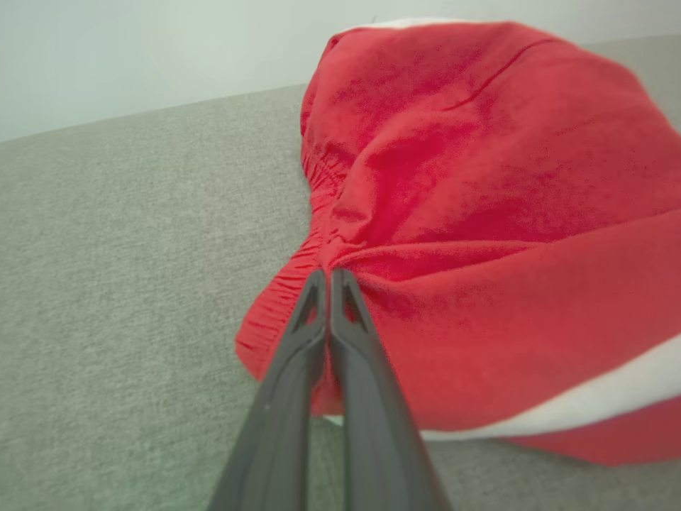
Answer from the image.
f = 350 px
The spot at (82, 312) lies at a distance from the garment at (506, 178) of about 0.18 meters.
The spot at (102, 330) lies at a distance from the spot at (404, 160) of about 0.15 meters.
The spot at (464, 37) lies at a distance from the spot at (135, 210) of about 0.19 meters.
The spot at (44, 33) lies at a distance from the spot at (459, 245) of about 0.48 meters.
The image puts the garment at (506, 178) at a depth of 0.14 meters.
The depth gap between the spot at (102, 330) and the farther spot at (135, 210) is 0.05 meters.
